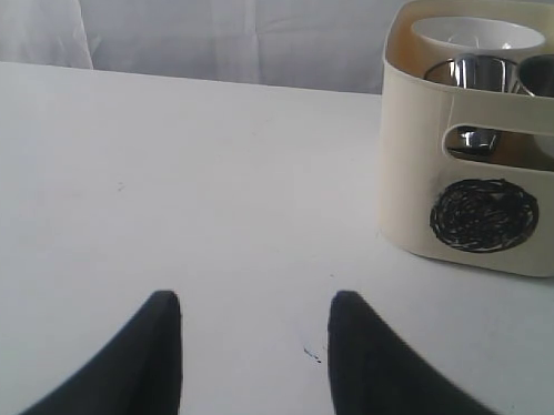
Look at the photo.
depth reading for the surface at (487,234): 43.0 centimetres
depth at the surface at (118,404): 7.6 centimetres
the surface at (191,189) range from camera: 54.7 centimetres
depth of the surface at (546,176): 40.7 centimetres
the surface at (493,56) z-depth: 51.3 centimetres
camera depth of the surface at (83,49): 87.4 centimetres
